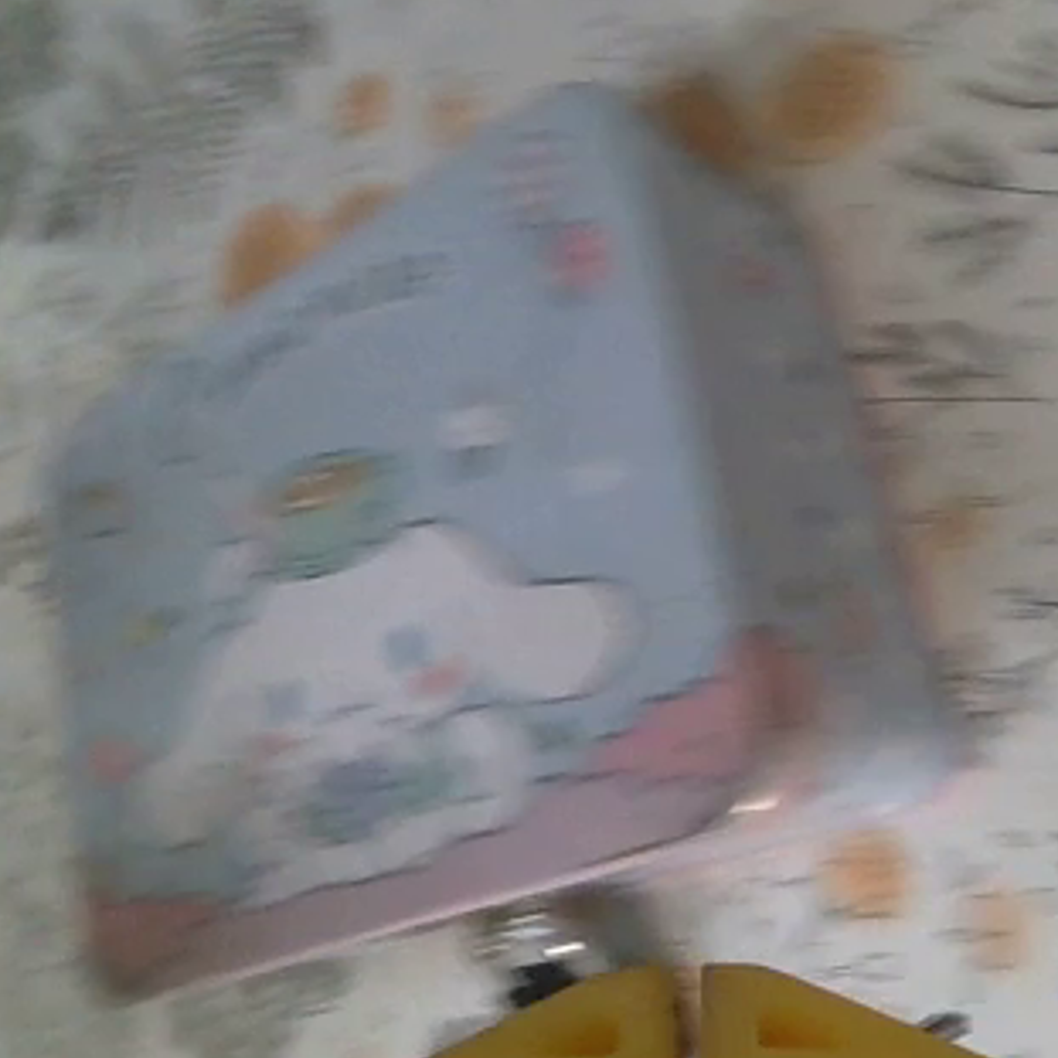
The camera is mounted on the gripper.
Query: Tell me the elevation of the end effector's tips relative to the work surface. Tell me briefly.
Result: The tips are 6.2 in up.
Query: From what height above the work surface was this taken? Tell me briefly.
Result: The camera is at 9.3 in.
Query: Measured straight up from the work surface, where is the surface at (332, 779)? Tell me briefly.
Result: Its height is 2.9 in.
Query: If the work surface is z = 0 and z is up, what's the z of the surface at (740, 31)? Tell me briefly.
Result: It's 0.0 in up.
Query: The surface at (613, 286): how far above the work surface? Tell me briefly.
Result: It's 3.0 in up.
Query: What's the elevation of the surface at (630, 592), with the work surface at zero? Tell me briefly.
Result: It's 2.9 in up.
